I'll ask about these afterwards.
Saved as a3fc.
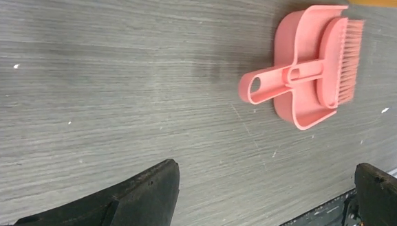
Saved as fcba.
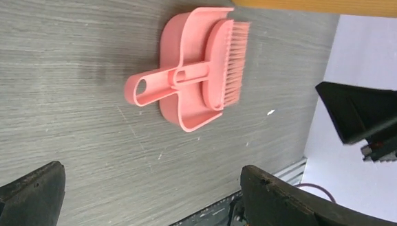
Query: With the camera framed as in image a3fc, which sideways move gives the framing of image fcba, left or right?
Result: Right.
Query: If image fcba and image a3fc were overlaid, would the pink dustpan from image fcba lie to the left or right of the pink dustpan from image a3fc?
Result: Left.
